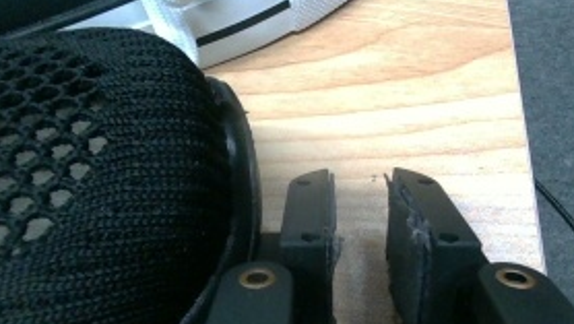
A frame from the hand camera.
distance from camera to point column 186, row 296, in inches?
Roughly 2.9 in
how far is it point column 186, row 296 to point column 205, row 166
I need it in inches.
Roughly 1.0 in
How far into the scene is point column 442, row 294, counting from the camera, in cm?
Roughly 7.1 cm
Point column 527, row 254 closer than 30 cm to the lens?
Yep
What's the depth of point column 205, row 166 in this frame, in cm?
Roughly 8.8 cm
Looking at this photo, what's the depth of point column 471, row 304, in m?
Roughly 0.068 m
